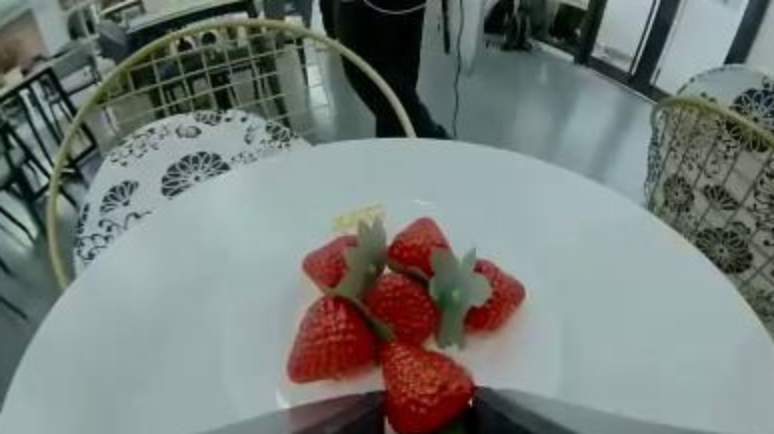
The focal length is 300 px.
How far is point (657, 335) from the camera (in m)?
0.143
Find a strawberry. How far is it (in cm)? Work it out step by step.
Location: (427, 385)
Edges: (387, 390), (473, 390)
Span in pixels = 473 - 387 = 86 px
Physical span ≈ 3.3 cm
Distance = focal length · physical span / span in pixels = 300 · 3.3 / 86 = 11.5 cm
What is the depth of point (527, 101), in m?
2.168
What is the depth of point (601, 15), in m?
2.590
